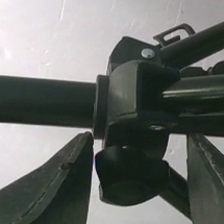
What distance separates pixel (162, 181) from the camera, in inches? Looks like 5.8in.
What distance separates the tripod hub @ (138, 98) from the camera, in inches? Looks like 5.4in.
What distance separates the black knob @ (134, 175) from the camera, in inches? Looks like 5.6in.
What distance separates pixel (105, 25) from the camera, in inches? Looks like 26.9in.
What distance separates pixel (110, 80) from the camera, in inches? Looks like 6.0in.
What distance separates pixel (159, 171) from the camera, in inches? Looks like 5.8in.
